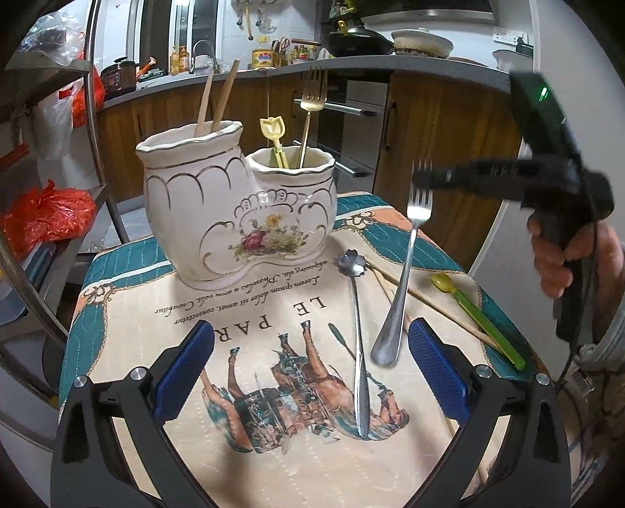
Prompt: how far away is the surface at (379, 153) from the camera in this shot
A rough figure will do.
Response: It's roughly 0.66 metres from the lens.

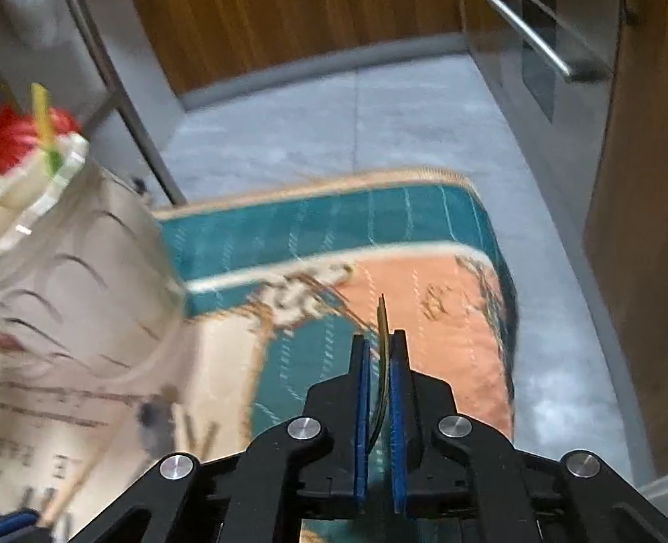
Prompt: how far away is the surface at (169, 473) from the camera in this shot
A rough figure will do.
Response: It's roughly 0.07 metres from the lens.

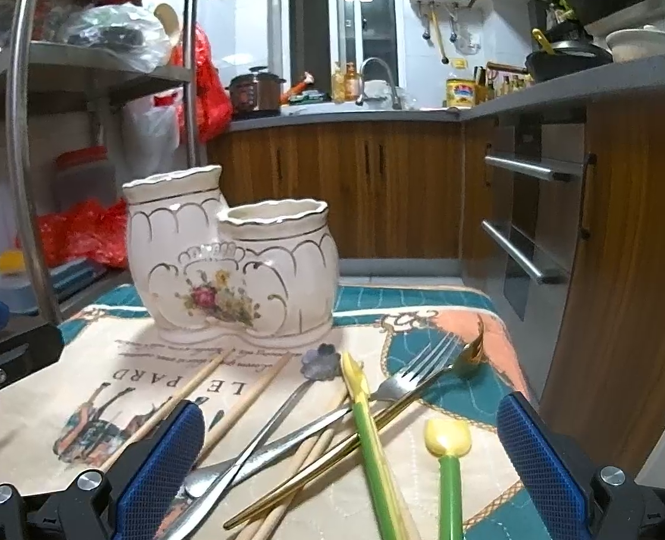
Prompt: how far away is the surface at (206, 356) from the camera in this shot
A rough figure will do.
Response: It's roughly 0.26 metres from the lens.

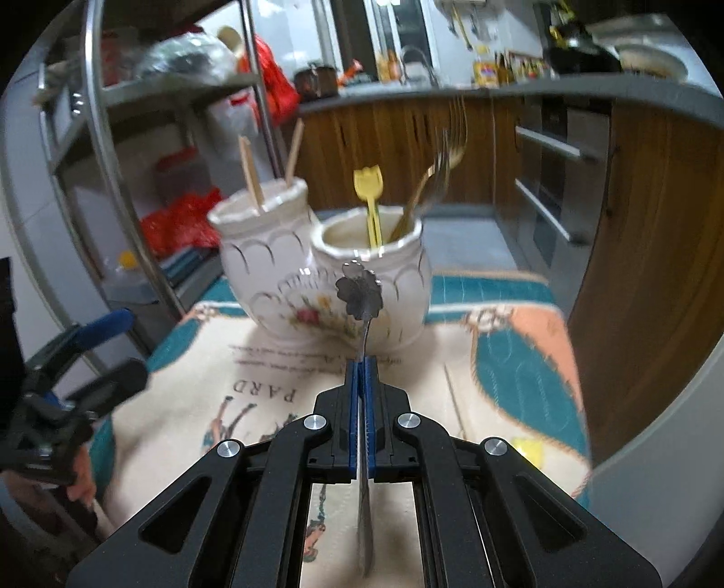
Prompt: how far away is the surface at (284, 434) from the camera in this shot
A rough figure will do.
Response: It's roughly 0.07 metres from the lens.

